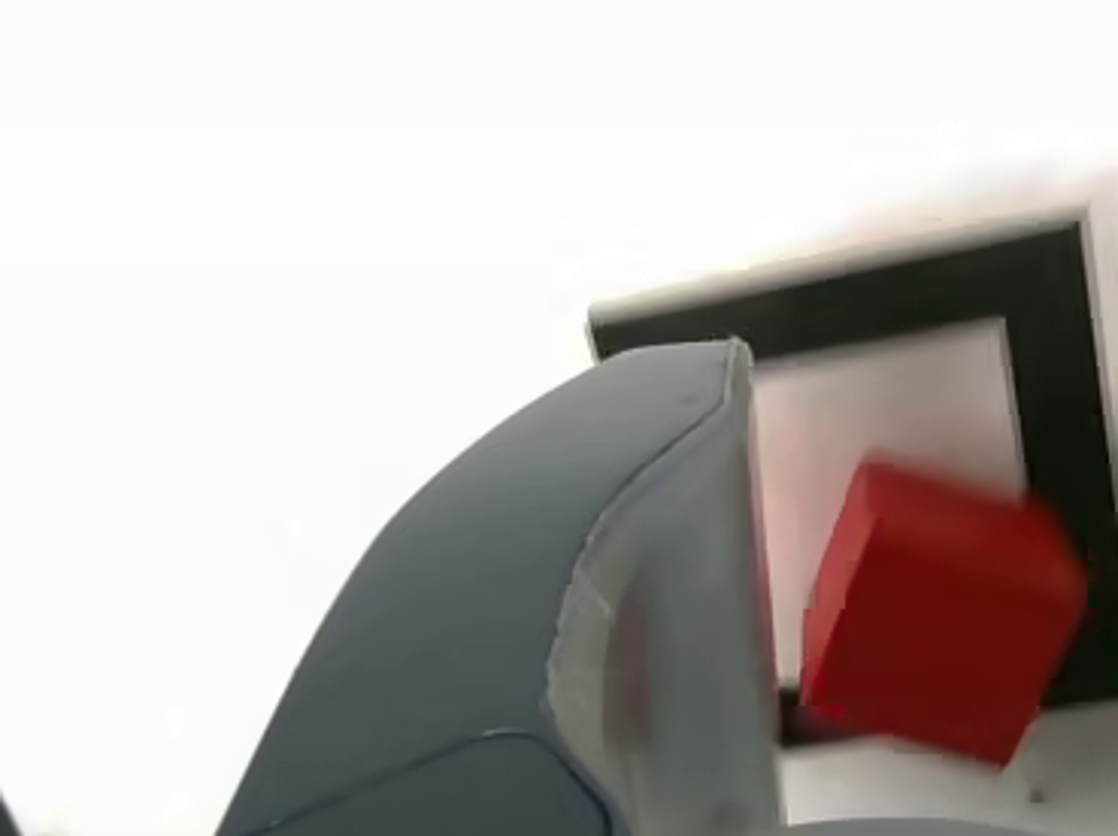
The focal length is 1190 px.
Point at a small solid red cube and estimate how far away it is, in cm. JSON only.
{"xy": [946, 607], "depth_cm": 21.1}
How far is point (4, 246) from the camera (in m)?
0.234
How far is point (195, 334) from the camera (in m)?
0.238
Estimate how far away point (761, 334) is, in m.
0.233
